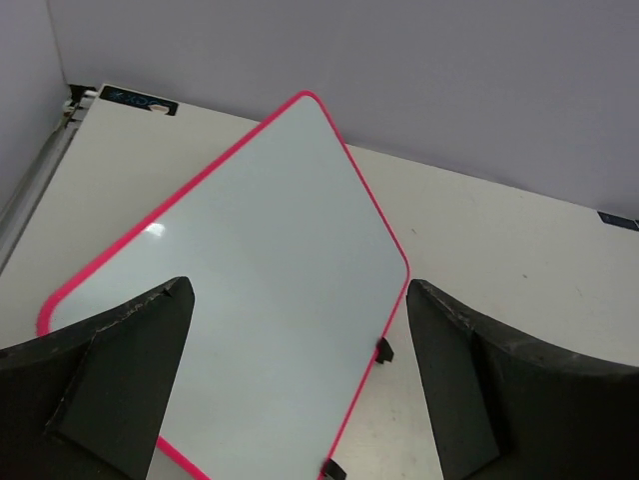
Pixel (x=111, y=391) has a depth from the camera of 3.7 inches.
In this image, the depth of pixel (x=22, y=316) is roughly 15.1 inches.
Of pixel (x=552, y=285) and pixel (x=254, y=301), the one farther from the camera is pixel (x=552, y=285).
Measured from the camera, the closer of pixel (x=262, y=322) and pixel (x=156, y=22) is pixel (x=262, y=322).
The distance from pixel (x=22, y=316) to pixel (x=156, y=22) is 16.3 inches.
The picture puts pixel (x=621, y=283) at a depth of 28.3 inches.
